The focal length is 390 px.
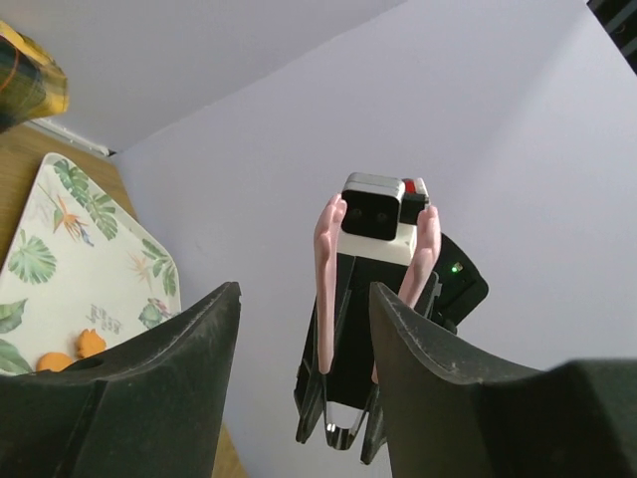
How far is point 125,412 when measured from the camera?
6.5 centimetres

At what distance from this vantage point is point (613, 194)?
0.68 metres

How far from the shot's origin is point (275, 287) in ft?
2.44

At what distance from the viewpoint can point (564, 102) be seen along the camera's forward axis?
0.70 m

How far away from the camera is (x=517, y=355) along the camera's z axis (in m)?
0.67

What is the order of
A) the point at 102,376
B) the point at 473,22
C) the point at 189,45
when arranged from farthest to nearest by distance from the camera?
the point at 473,22 → the point at 189,45 → the point at 102,376

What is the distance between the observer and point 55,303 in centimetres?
44.2

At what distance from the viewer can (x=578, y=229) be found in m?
0.68

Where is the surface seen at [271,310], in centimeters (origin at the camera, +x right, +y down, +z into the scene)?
(-9.5, 12.6, 74.0)

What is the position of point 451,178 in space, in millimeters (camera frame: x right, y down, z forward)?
(240, -120, 715)

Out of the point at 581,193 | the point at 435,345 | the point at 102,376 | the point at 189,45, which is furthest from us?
the point at 581,193

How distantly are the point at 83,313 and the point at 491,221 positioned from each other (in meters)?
0.65

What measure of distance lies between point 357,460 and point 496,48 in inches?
31.56

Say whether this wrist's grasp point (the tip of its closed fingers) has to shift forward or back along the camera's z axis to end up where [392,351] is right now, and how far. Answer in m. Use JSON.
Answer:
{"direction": "back", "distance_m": 0.042}

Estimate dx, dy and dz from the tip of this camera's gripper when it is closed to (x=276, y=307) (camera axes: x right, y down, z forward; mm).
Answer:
(-79, 101, 590)

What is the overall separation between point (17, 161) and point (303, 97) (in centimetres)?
48.7

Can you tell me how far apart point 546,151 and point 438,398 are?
76.7 cm

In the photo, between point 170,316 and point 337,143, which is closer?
point 170,316

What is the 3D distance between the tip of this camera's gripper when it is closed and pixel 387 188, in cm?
13.9

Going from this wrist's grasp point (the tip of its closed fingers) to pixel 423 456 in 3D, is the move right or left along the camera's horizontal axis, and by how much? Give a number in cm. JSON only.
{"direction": "right", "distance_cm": 2.6}

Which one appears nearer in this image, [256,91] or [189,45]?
[189,45]

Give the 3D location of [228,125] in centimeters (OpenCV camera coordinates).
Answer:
(-18.8, -23.9, 78.8)

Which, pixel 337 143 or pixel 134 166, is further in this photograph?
pixel 134 166

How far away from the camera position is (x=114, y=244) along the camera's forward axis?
618mm

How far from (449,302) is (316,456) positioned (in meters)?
0.51

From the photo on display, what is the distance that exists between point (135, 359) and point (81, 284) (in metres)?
0.50

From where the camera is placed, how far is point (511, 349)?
67.6cm
